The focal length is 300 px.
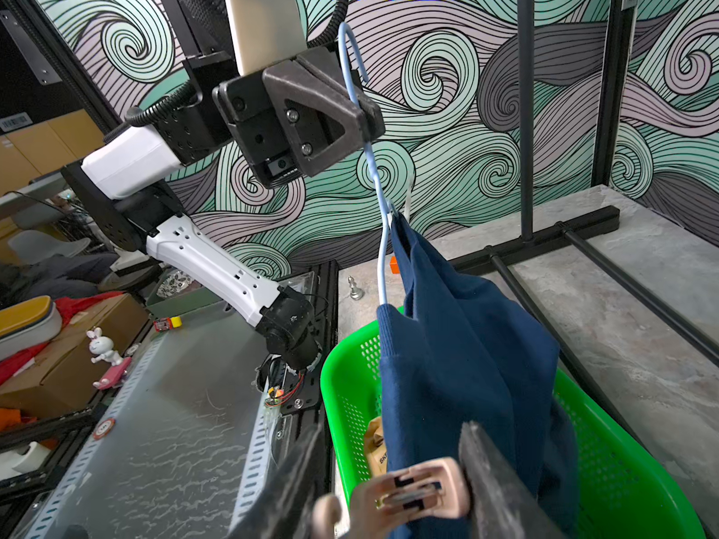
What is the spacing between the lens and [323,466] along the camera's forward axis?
94 mm

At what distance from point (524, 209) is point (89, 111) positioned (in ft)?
2.796

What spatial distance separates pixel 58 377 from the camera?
2.740 ft

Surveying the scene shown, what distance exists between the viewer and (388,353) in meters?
0.147

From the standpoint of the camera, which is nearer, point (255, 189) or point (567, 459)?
point (567, 459)

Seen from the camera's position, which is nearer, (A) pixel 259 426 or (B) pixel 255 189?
(A) pixel 259 426

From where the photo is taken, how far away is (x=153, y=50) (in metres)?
0.580

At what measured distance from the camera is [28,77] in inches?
26.58

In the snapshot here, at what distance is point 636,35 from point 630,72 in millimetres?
62

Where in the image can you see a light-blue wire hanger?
(383, 262)

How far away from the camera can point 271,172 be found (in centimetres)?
22.8

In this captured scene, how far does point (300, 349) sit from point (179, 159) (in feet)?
1.082

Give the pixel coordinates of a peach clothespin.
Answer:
(414, 490)

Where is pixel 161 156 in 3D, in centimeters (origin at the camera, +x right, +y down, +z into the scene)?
(-22.1, -11.8, 36.0)

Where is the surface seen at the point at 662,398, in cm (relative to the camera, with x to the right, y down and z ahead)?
(39.1, 15.5, 35.6)

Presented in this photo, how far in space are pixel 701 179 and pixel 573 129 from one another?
0.256 metres

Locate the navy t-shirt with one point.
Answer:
[461,350]

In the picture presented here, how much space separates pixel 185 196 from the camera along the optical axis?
2.409 feet

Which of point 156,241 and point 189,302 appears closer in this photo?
point 156,241

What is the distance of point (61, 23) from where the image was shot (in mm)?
561
